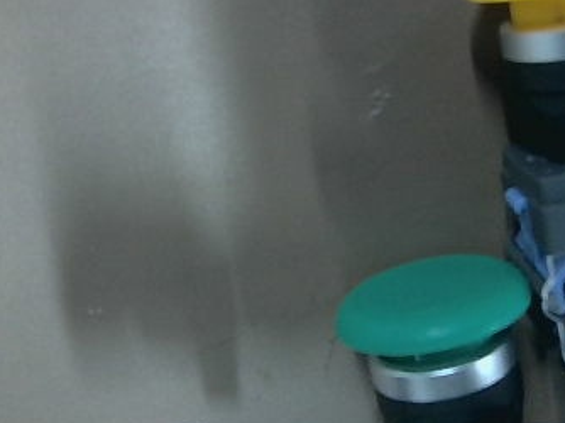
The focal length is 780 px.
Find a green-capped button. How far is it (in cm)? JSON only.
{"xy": [430, 305], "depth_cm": 14.8}
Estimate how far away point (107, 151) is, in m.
0.162
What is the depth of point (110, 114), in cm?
16.0
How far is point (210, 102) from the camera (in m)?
0.162
